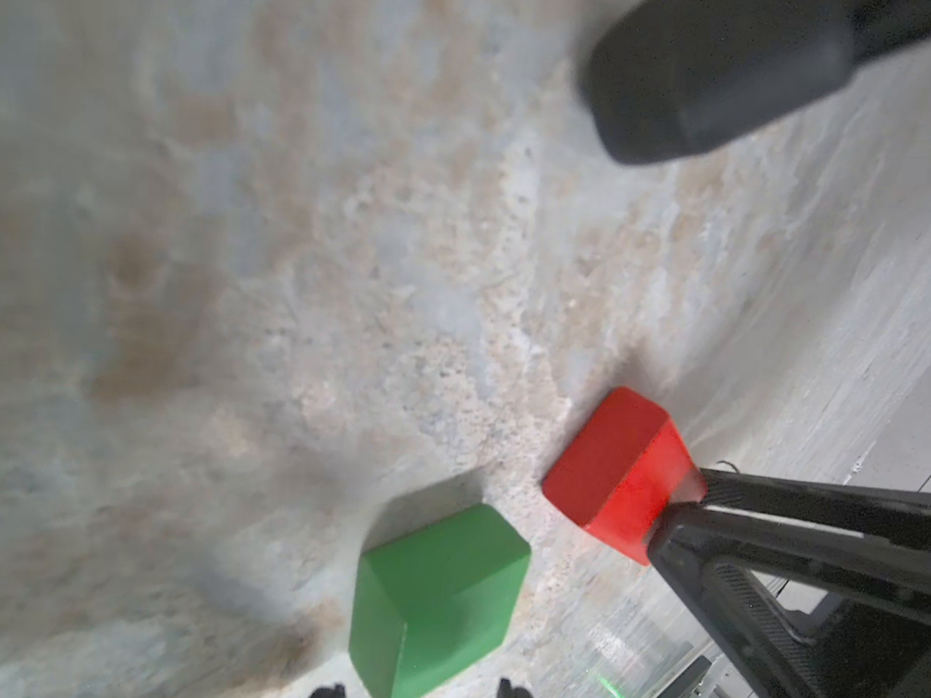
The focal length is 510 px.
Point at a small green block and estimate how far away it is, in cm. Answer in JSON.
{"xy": [442, 593], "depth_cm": 8.6}
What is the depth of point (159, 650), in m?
0.073
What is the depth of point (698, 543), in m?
0.134
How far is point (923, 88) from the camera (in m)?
0.131
